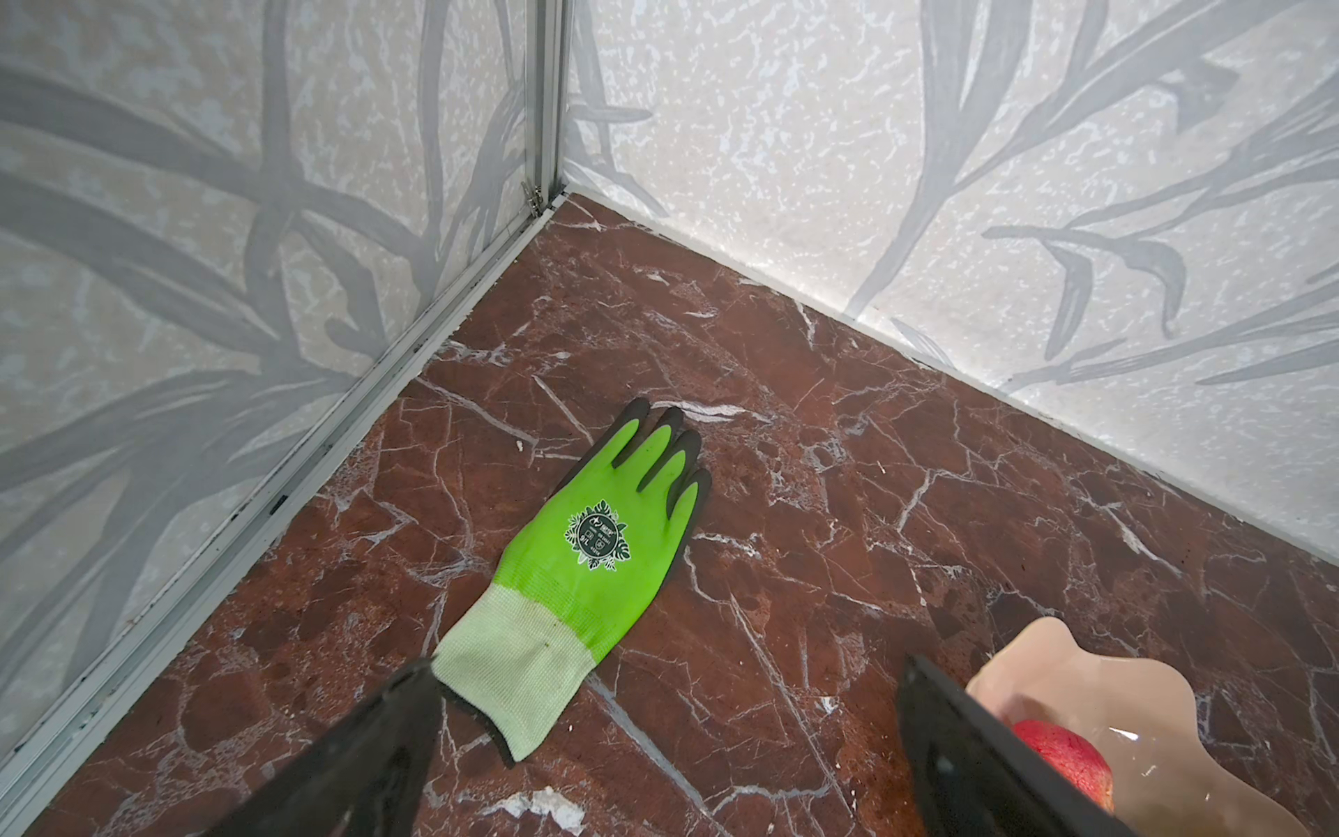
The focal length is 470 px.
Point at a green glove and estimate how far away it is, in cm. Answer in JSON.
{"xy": [583, 568], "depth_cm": 31.5}
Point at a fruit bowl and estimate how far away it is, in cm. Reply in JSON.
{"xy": [1123, 702], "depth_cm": 33.3}
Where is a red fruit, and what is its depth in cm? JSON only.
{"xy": [1067, 751], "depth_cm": 29.0}
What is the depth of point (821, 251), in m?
0.523
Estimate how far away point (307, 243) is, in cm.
30.8
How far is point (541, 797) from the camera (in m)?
0.262
